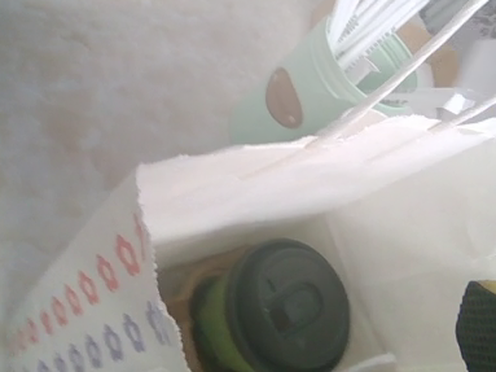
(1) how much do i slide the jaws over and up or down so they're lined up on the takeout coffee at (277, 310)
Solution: right by 42 mm; down by 166 mm
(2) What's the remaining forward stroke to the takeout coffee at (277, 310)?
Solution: 154 mm
